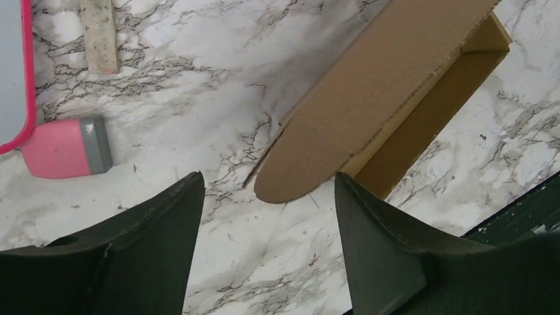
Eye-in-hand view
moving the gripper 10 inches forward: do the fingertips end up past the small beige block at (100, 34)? yes
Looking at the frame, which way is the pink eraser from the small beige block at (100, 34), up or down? down
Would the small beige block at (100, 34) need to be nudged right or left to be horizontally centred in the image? right
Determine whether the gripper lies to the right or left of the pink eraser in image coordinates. right
